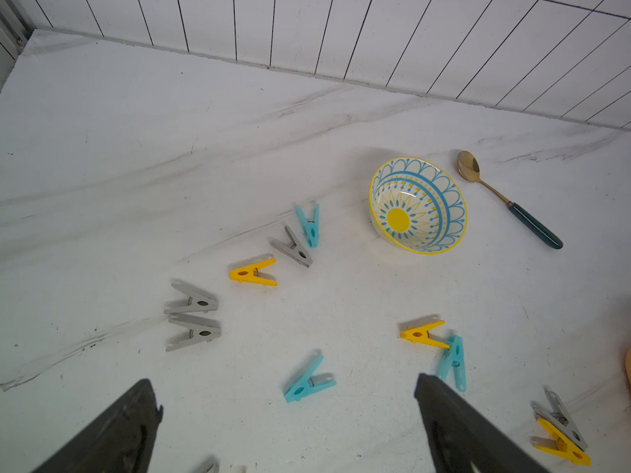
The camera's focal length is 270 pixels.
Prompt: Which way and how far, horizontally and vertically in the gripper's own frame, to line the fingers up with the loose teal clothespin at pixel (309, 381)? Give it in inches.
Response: Move 1.3 inches right and 6.6 inches down.

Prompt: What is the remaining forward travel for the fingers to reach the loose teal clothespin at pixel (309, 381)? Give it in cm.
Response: Around 12.4 centimetres forward.

